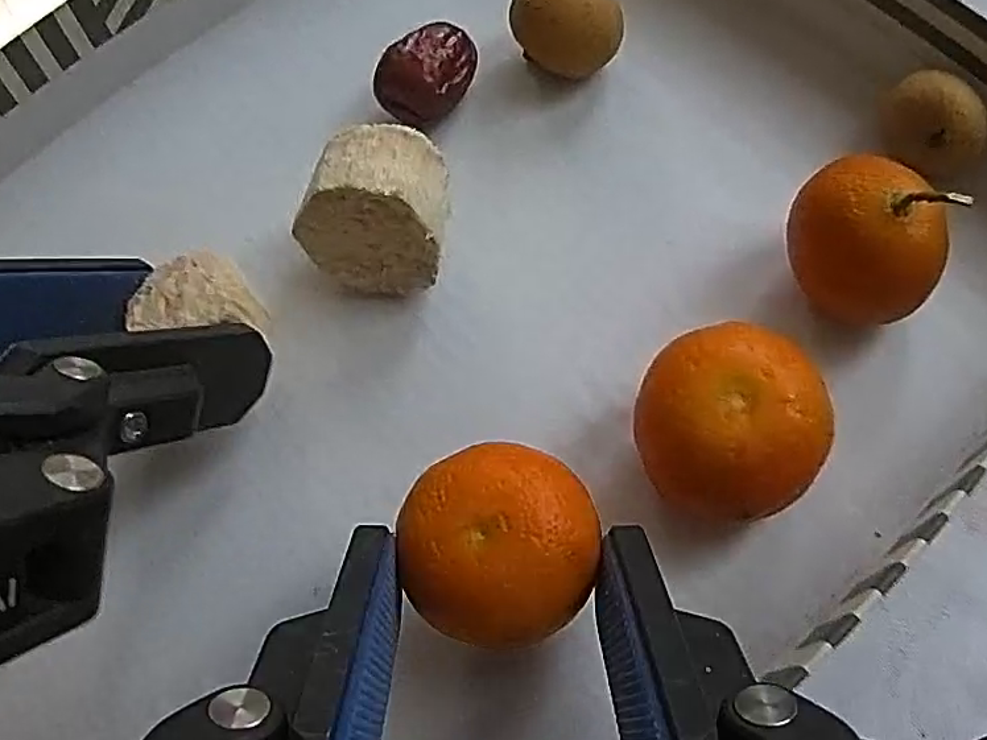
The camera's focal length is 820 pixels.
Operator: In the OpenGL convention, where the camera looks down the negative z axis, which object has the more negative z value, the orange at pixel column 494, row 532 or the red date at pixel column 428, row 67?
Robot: the red date
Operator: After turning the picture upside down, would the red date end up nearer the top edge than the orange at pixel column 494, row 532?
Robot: no
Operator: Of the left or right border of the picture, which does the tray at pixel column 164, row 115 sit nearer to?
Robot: left
